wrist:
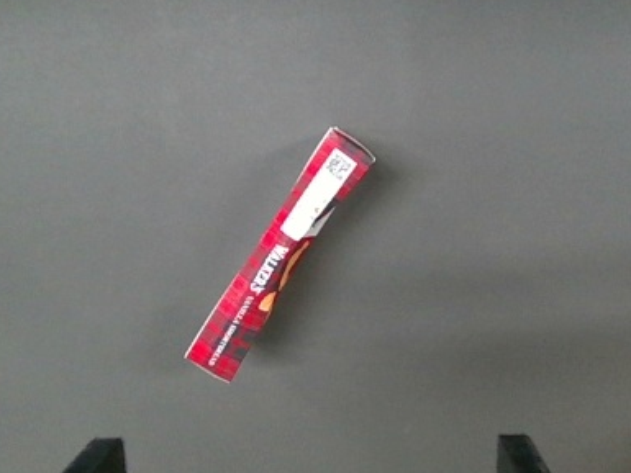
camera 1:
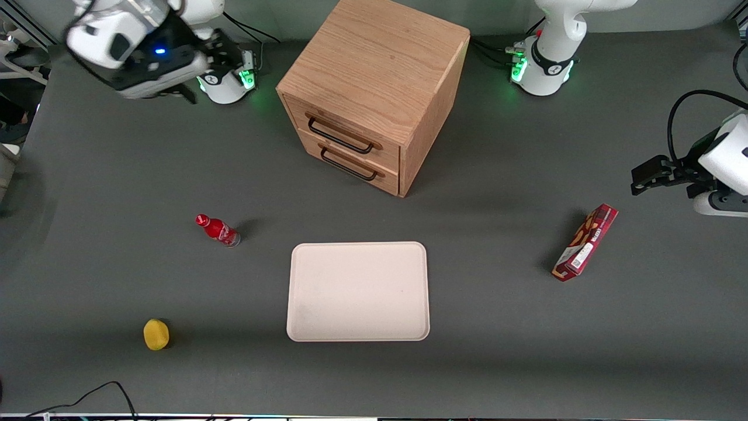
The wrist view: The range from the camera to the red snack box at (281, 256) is 49.7 cm.
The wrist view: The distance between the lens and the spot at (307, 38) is 53.5 cm.
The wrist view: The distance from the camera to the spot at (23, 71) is 55.4 cm.
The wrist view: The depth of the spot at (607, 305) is 55.9 cm.
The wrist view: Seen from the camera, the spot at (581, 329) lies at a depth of 56.5 cm.
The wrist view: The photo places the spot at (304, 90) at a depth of 54.2 cm.
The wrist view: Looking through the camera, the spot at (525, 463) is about 12.2 cm away.
